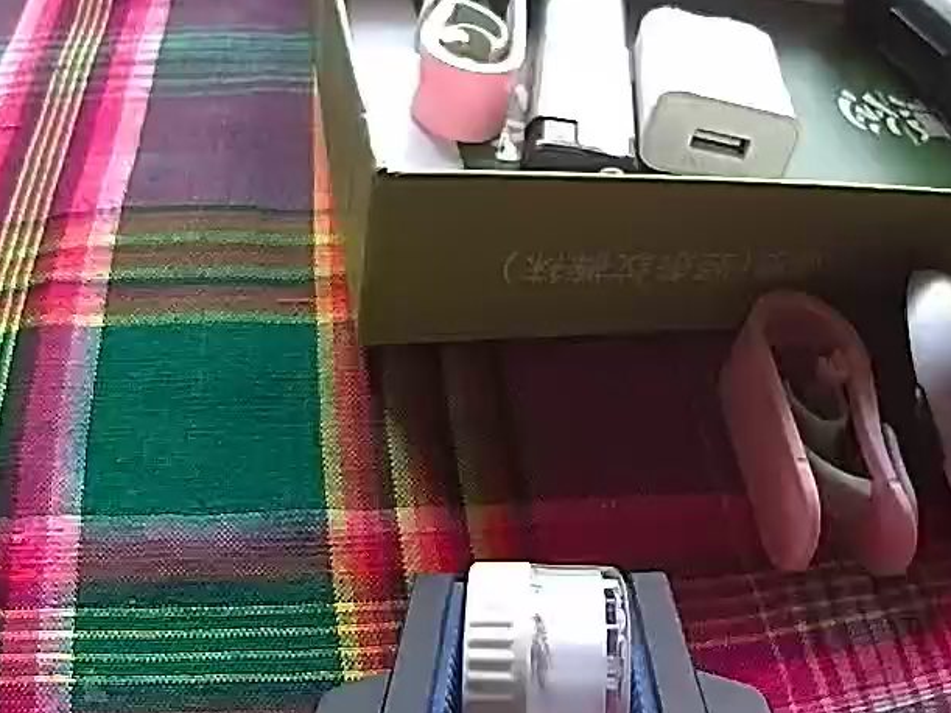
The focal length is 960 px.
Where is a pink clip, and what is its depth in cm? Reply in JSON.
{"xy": [786, 433], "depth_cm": 14.1}
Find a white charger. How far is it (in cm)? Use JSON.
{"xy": [708, 75], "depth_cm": 19.2}
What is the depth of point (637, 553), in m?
0.142
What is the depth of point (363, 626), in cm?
12.6
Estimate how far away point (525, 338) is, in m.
0.165
